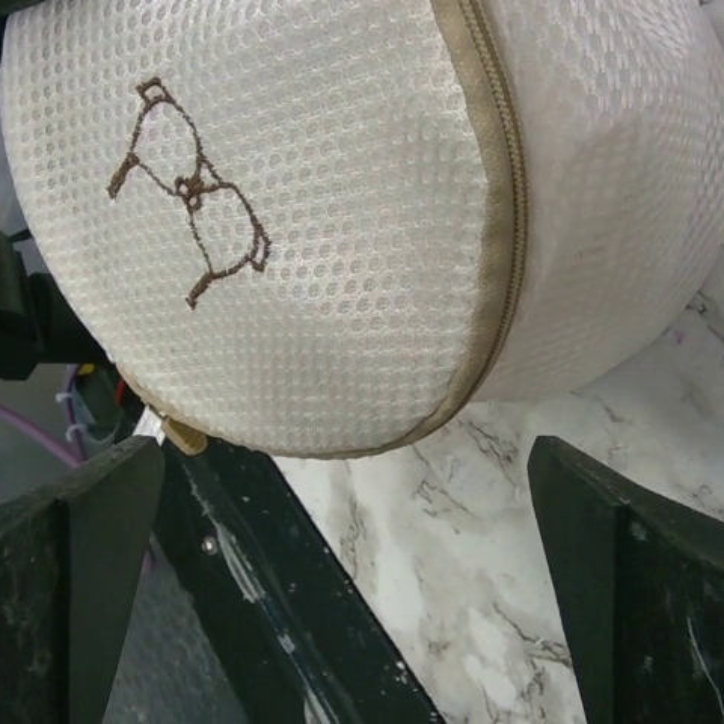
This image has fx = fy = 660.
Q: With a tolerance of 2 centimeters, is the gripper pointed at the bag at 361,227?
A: nope
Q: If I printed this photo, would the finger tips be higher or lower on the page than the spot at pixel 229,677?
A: The finger tips are higher in the photo.
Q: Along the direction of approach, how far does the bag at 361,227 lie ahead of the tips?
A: I'd say 0.031 meters.
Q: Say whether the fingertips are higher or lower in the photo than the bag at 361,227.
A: The fingertips are lower in the photo.
